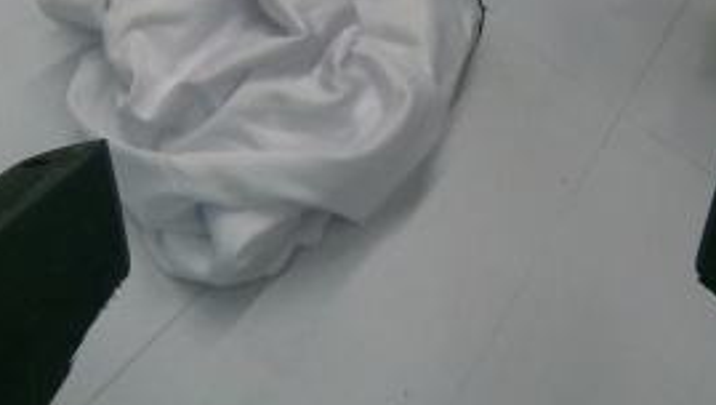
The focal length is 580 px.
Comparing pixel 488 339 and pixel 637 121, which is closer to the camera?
pixel 488 339

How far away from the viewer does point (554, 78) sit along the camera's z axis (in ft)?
1.030

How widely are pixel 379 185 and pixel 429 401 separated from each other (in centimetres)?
7.7

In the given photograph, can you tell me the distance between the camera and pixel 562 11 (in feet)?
1.151

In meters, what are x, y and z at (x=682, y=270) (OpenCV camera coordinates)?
(0.151, 0.031, 0.262)

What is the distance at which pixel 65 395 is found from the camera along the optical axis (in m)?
0.172

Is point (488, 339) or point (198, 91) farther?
point (488, 339)

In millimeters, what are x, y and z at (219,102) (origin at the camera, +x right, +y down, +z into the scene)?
(-44, -32, 185)

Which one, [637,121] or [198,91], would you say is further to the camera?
[637,121]

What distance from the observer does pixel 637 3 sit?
0.380 meters

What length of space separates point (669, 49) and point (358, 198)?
0.269m

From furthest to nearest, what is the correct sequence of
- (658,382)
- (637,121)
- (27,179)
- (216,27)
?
1. (637,121)
2. (658,382)
3. (216,27)
4. (27,179)

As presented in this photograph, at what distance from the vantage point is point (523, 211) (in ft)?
0.838

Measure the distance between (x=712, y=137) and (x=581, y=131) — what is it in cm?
9.1

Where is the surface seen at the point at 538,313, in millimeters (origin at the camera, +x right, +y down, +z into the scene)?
(73, 44, 228)

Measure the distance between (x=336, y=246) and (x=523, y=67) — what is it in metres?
0.160

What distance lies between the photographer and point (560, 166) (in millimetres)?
278

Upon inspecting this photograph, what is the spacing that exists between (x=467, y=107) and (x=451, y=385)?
5.46 inches

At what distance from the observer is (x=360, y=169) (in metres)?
0.189

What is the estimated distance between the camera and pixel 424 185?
24.9 cm

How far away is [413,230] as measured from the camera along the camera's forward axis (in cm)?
23.5

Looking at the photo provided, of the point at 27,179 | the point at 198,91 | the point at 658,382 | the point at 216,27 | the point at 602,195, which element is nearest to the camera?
the point at 27,179

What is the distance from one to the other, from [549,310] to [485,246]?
0.036 m
